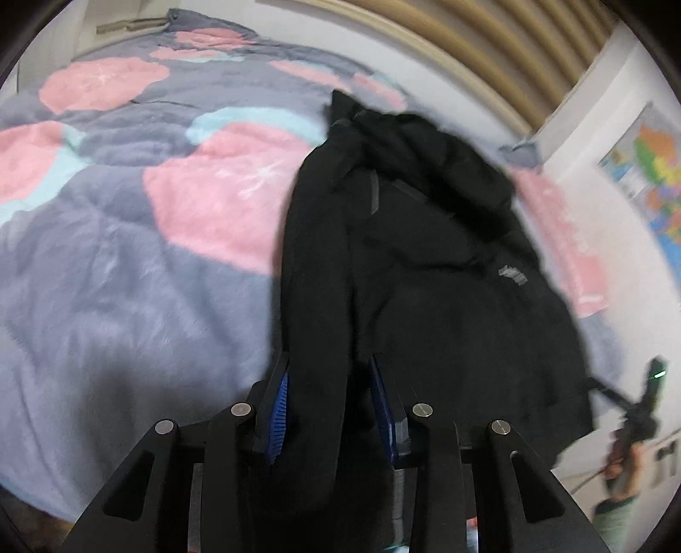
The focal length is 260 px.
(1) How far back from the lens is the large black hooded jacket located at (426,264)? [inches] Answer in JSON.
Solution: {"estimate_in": 8.3}
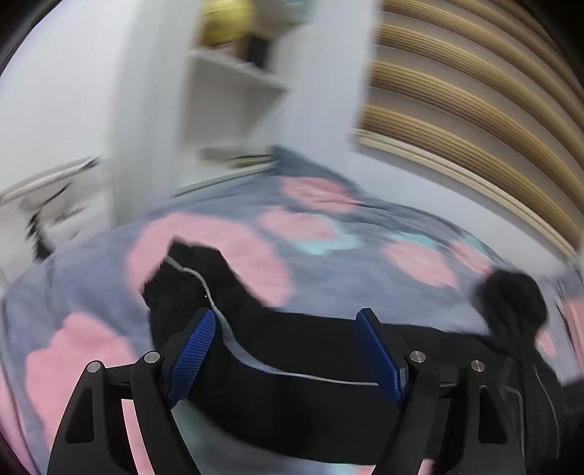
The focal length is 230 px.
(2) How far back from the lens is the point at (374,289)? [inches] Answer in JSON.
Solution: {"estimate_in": 16.1}
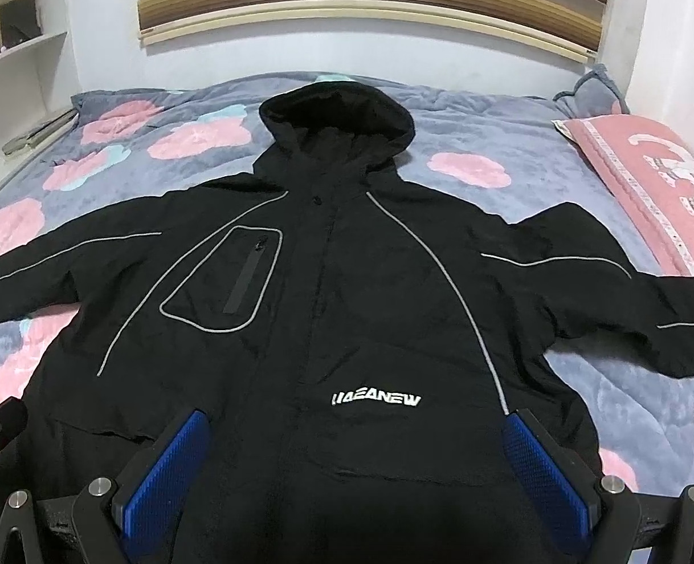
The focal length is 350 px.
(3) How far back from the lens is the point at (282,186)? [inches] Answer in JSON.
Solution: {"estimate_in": 19.7}
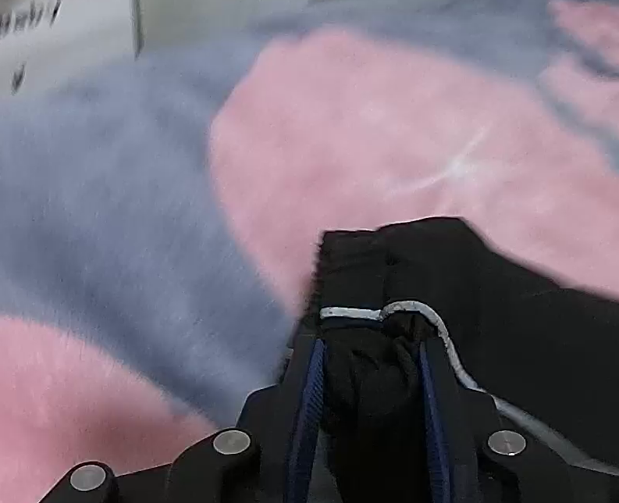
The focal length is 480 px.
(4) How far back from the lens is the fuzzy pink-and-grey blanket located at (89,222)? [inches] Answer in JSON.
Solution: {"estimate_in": 7.2}
